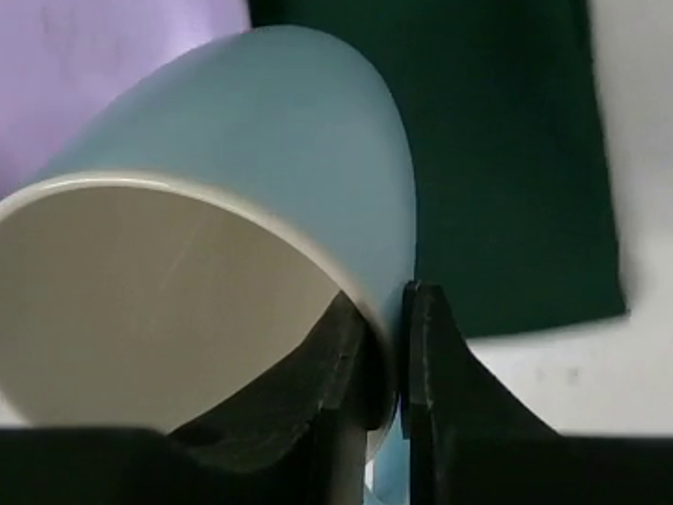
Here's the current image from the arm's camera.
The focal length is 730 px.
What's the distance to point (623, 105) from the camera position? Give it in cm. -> Approx. 30.1 cm.
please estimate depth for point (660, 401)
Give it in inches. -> Approx. 13.5 in.
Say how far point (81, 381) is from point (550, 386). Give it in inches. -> Approx. 10.1 in.
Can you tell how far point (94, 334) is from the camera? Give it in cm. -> Approx. 16.7 cm.
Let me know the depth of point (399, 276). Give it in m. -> Approx. 0.139 m.
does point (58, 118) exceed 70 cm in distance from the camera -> No.
